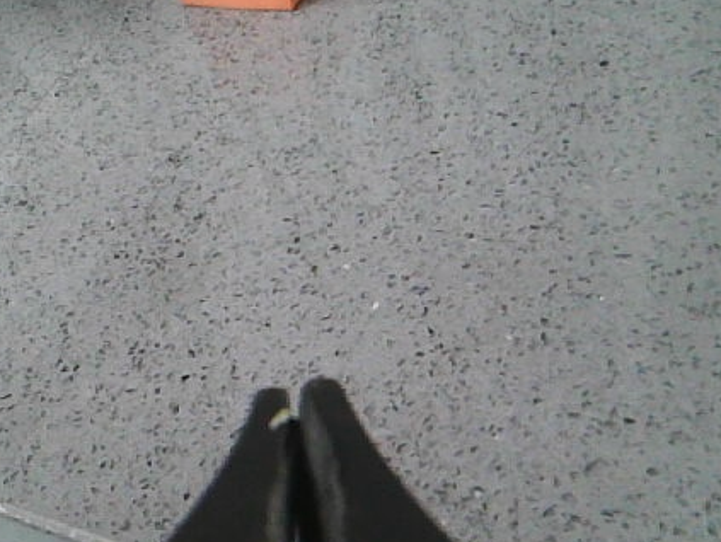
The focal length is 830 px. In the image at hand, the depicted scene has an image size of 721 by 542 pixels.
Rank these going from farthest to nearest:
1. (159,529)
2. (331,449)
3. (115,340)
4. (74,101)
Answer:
1. (74,101)
2. (115,340)
3. (159,529)
4. (331,449)

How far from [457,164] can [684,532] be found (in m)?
0.133

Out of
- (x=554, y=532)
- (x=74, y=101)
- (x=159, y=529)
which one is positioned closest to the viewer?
(x=554, y=532)

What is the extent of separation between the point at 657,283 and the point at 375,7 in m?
0.176

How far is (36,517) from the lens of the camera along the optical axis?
238 mm

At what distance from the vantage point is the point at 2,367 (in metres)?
0.275

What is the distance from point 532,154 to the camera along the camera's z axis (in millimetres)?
281

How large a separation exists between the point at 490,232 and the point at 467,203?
0.048 ft

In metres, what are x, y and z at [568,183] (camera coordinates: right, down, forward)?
(0.066, -0.028, 0.270)

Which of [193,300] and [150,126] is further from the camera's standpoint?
[150,126]

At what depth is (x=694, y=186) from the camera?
0.259m

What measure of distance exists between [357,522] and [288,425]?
22mm

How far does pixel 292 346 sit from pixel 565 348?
79 mm

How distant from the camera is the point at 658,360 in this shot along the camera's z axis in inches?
8.96

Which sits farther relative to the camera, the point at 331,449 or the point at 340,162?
the point at 340,162

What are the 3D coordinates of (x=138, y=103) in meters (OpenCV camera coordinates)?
(-0.094, -0.071, 0.347)

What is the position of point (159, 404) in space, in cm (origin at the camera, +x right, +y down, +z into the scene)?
(-6.1, 4.0, 25.2)

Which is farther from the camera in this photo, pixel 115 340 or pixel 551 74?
pixel 551 74

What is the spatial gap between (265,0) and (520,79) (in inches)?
5.03

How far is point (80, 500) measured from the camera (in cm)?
23.8

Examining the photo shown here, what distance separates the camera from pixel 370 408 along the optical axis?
0.777 ft

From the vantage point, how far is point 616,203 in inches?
10.28

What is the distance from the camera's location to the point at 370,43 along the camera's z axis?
0.336 meters
